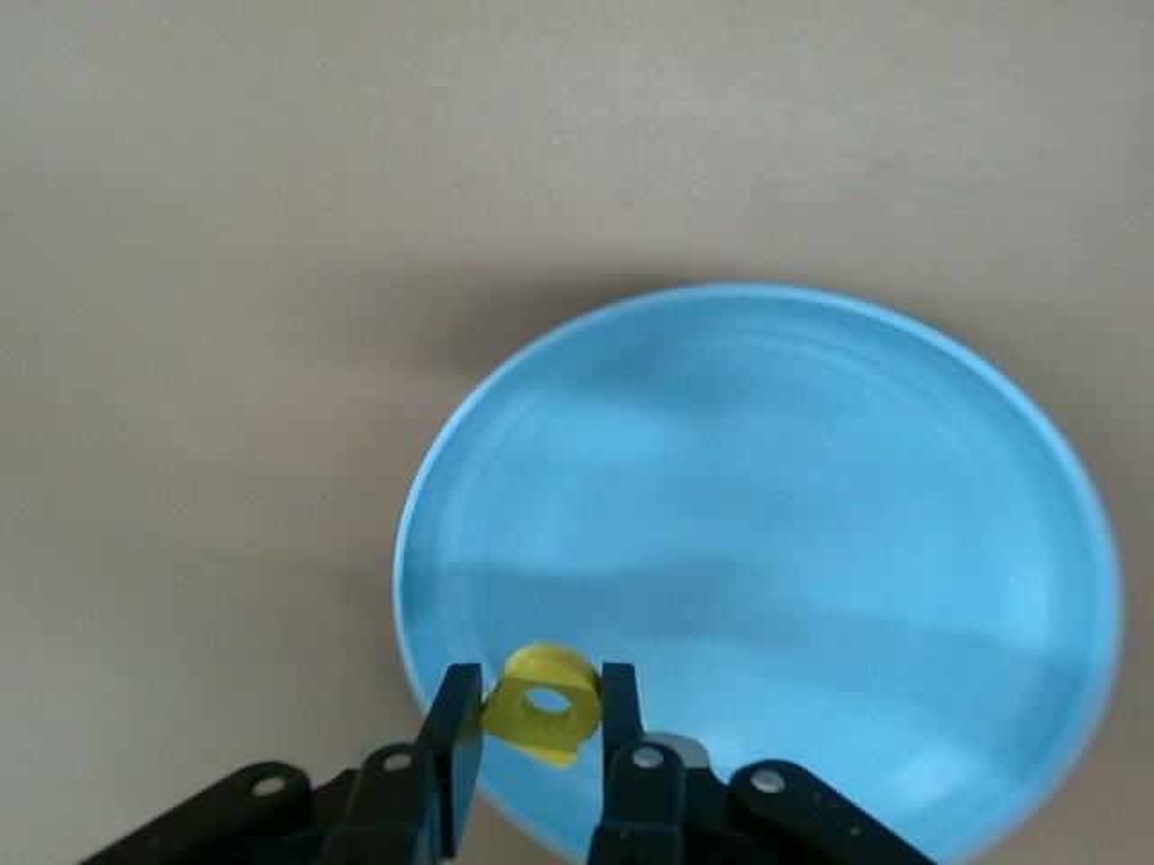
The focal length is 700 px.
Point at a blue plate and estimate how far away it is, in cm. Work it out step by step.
Location: (770, 496)
Edge pixels: (437, 442), (1118, 646)
Span in the image = √((1118 − 437)² + (646 − 442)²) = 711 px
Real span ≈ 18.5 cm
Depth = focal length × real span ÷ span in the image = 700 × 18.5 ÷ 711 = 18.2 cm
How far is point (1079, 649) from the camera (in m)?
0.183
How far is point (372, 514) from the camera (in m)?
0.227
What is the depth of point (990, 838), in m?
0.199
